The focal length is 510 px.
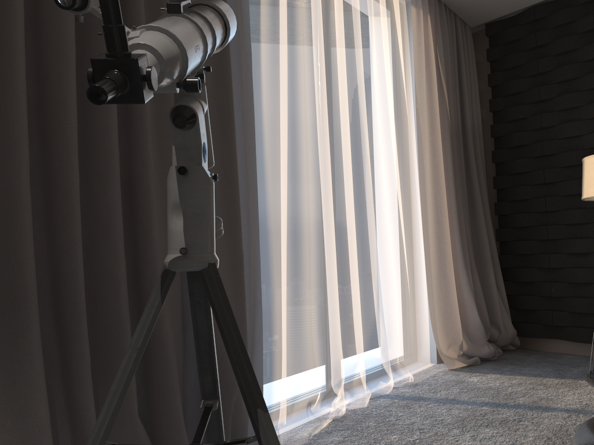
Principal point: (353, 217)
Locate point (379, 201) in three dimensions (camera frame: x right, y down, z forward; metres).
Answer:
(0.14, -0.09, 2.81)

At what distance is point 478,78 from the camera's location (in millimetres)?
4096

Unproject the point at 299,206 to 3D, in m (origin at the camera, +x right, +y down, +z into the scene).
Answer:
(-0.24, -0.05, 2.25)

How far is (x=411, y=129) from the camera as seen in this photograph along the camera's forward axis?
126 inches

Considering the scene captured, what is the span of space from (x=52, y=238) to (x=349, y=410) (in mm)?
1603

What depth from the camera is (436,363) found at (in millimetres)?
3378

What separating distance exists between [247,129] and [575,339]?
106 inches

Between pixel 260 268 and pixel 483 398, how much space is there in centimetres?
140

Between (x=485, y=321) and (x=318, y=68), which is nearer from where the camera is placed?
(x=318, y=68)

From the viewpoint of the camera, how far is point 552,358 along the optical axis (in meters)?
3.40

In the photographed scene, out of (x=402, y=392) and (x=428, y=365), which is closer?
(x=402, y=392)

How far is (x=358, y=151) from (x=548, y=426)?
1544 millimetres

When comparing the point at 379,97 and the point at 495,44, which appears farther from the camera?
the point at 495,44

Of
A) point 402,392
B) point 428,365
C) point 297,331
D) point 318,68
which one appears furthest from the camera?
point 428,365

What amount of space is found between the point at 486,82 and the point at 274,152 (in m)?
2.49

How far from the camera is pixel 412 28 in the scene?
357cm

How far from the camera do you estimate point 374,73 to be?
9.23 ft

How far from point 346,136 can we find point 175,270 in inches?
65.4

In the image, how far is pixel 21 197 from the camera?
124 centimetres

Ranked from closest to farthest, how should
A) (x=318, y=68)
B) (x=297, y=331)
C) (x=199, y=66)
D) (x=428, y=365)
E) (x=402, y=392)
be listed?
(x=199, y=66)
(x=297, y=331)
(x=318, y=68)
(x=402, y=392)
(x=428, y=365)

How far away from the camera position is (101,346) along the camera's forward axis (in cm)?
139

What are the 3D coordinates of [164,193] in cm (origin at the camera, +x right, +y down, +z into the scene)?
(-58, -7, 158)

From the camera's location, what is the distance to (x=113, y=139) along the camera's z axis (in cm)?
144
